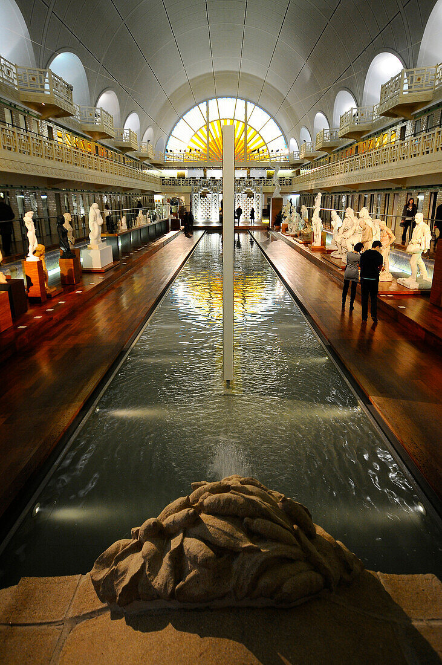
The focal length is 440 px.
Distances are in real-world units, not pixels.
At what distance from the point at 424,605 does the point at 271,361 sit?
4.51m

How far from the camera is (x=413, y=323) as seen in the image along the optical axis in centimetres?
760

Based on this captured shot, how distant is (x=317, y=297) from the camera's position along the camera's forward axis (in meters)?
10.6

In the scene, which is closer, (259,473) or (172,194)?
(259,473)

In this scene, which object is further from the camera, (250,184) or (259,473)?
(250,184)

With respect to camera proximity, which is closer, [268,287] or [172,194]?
[268,287]

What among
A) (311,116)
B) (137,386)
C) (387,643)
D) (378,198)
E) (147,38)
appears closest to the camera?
(387,643)

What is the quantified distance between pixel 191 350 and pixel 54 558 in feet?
14.6

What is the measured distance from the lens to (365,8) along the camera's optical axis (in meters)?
20.3

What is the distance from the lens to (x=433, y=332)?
690 centimetres

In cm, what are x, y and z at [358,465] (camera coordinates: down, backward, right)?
(119, -392, 122)

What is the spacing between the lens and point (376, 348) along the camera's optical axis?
269 inches

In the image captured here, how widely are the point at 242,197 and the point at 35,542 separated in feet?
140

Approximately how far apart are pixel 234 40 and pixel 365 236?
3670cm

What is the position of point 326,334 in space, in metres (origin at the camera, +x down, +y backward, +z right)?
(0.04, -7.55, 1.82)

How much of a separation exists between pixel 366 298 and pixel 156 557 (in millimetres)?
7083

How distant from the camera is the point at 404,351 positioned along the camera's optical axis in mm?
6691

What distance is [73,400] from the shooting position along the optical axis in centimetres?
500

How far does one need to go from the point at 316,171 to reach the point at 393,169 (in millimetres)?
17183

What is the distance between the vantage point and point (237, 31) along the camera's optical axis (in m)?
36.1

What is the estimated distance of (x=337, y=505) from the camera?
11.1 ft

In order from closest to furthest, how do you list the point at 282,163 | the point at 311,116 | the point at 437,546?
the point at 437,546 < the point at 311,116 < the point at 282,163

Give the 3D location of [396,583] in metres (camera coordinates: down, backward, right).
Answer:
(1.33, -2.32, 0.93)
